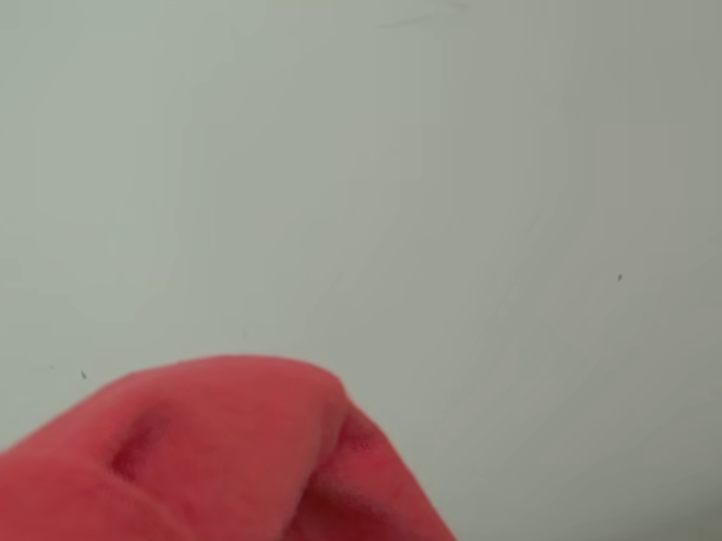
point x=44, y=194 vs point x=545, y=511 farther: Point x=545, y=511
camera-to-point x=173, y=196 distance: 60.6 centimeters
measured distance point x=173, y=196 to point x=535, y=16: 38.1 centimeters
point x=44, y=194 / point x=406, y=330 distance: 36.9 centimeters
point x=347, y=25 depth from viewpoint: 66.6 centimeters
